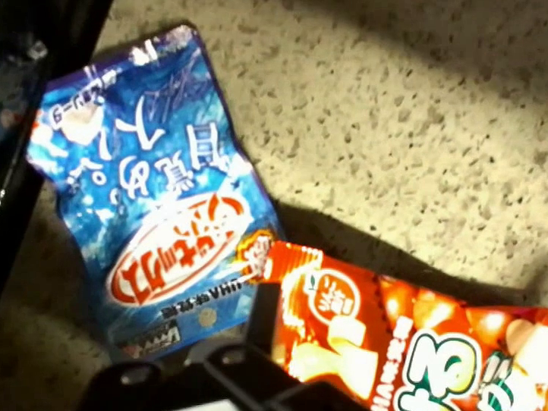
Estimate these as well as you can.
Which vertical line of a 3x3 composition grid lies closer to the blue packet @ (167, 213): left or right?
Left.
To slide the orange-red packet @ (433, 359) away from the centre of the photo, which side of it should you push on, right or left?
Left.
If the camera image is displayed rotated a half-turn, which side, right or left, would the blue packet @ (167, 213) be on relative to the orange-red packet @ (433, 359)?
Right.
